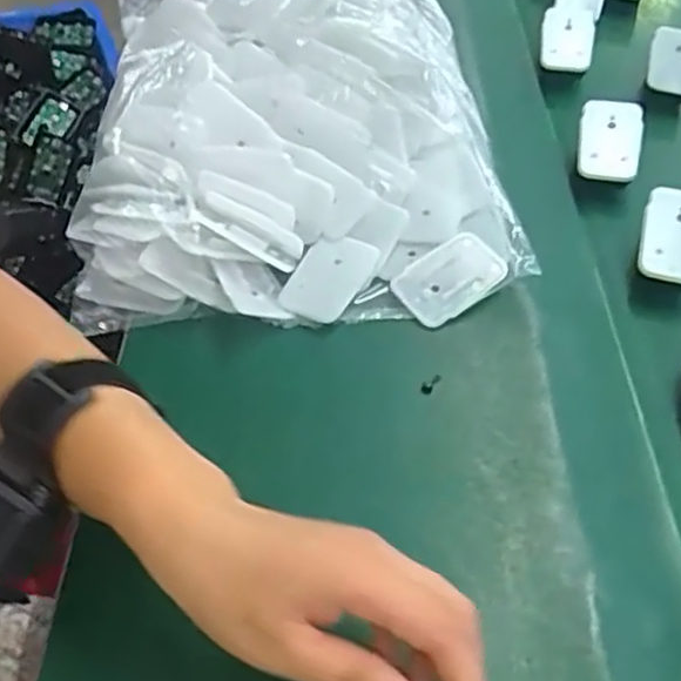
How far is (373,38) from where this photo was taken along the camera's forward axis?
0.548 metres

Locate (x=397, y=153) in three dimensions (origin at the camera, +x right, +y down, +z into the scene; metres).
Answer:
(0.038, -0.124, 0.512)

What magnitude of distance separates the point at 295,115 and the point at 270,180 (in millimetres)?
66

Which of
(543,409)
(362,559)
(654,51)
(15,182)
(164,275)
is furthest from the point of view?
(15,182)

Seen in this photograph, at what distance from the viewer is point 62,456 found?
319mm

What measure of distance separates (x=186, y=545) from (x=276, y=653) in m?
0.050

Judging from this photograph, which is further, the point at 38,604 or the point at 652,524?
the point at 38,604

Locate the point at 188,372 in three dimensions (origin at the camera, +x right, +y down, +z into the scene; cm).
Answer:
(-8.7, 1.9, 44.6)

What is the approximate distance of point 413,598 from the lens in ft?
0.916

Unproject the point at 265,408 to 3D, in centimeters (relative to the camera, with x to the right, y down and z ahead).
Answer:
(-4.2, 3.8, 43.5)

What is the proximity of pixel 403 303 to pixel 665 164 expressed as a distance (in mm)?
299

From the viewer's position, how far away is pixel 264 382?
1.457 ft

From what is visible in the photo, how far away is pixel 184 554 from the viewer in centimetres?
28.3

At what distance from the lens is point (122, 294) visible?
47.3 centimetres

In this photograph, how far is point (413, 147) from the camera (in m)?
0.534

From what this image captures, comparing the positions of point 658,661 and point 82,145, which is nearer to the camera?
point 658,661

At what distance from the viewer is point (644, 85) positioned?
0.620 meters

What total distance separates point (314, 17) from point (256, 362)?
273mm

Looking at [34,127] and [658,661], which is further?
[34,127]

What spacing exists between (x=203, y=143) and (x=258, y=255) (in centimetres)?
8.3

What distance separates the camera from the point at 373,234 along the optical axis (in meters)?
0.500

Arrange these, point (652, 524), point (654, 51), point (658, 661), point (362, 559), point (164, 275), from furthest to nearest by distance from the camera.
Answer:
point (654, 51), point (164, 275), point (652, 524), point (658, 661), point (362, 559)

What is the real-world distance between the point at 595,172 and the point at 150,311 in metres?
0.326
